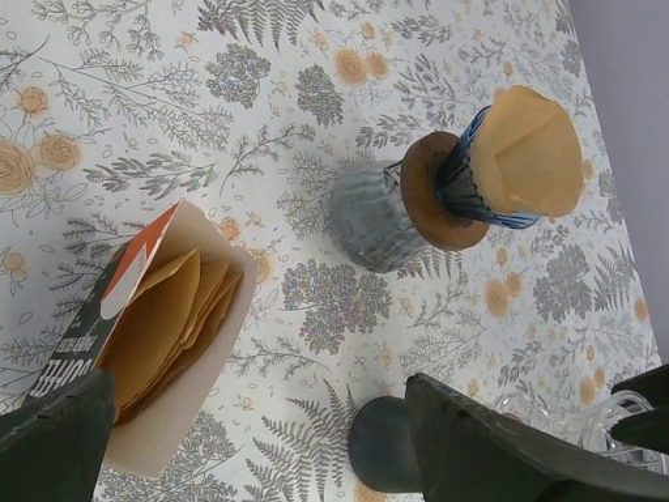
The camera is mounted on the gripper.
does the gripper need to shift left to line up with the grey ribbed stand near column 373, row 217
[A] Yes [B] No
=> [B] No
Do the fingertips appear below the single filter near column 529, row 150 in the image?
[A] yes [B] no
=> [A] yes
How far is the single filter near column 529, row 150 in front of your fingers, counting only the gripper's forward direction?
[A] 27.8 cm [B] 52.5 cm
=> [A] 27.8 cm
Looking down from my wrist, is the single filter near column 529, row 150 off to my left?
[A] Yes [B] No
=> [B] No
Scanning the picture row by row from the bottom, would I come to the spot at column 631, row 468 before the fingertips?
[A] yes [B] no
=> [A] yes
